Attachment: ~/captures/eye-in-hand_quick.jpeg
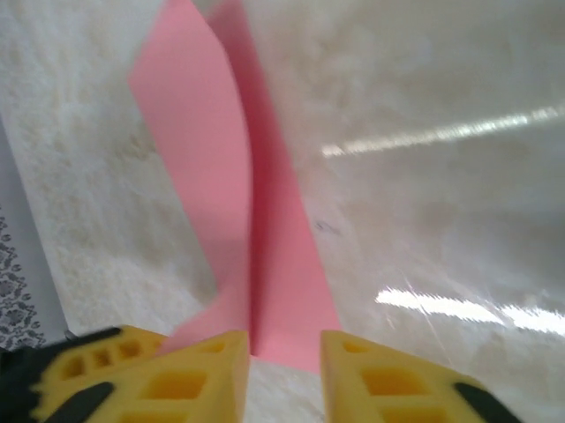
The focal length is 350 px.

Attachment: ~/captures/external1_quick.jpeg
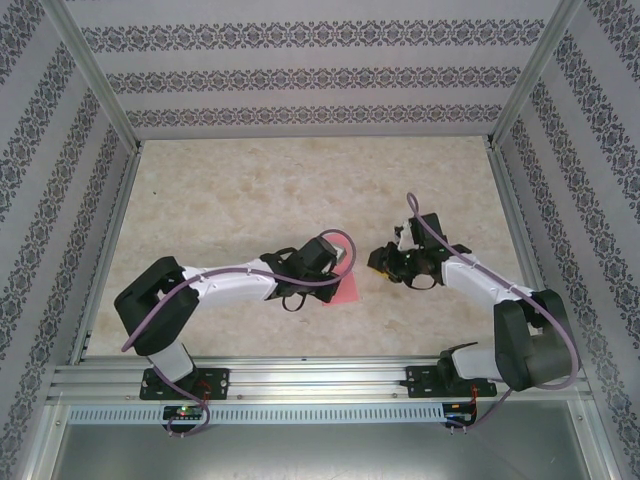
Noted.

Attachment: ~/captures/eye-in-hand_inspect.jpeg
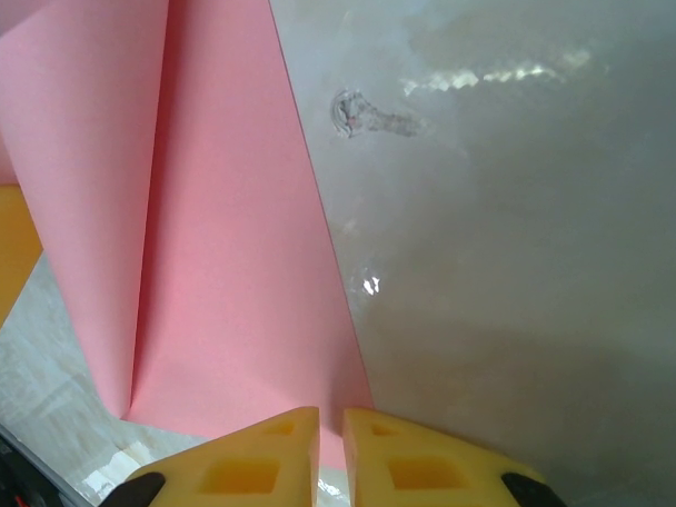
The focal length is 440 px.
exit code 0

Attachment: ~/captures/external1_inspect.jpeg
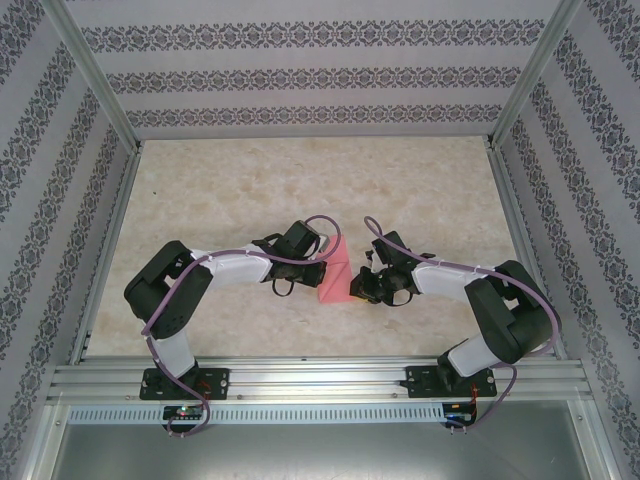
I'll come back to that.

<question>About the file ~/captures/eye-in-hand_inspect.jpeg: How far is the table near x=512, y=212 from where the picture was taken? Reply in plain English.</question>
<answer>5.6cm.</answer>
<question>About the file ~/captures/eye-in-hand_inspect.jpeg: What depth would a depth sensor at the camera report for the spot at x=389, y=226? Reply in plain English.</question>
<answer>6.7cm or so.</answer>
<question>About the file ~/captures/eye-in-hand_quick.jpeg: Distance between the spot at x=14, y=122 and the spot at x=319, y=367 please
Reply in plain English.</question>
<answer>That's roughly 58.9cm.</answer>
